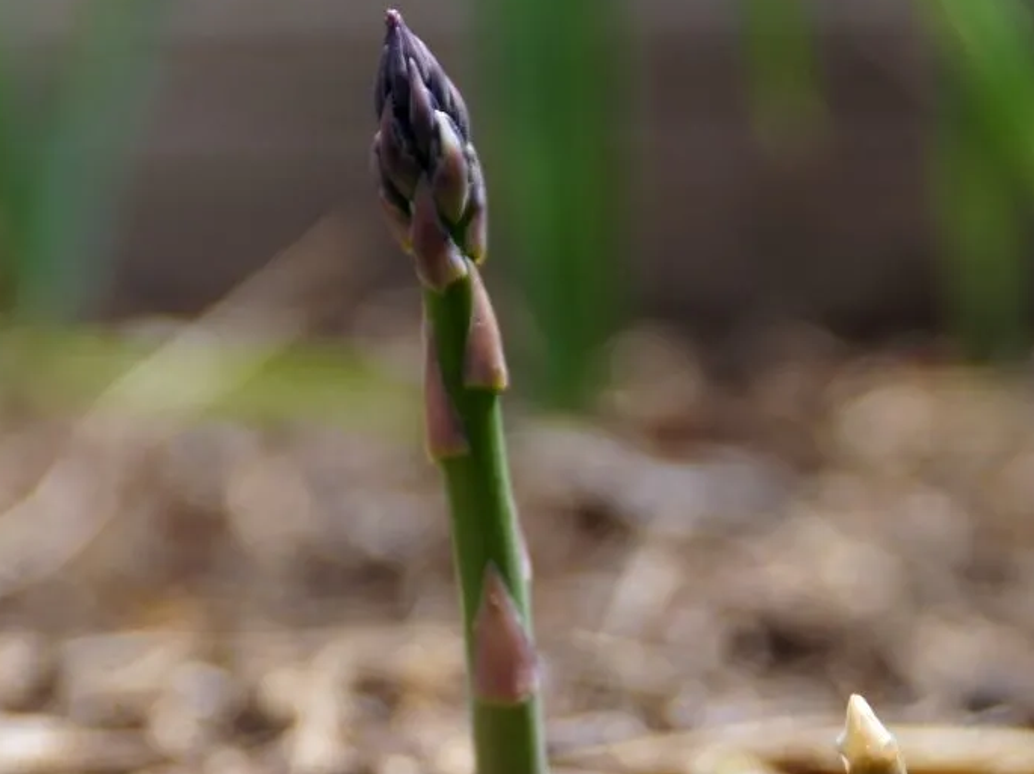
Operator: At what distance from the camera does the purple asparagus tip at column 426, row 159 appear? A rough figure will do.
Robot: Approximately 301 mm.
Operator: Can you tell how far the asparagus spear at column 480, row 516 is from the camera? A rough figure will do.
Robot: Approximately 305 mm.
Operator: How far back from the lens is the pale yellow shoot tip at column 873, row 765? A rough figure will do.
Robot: Approximately 285 mm.
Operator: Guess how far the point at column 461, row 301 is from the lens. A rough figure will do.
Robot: Approximately 299 mm.
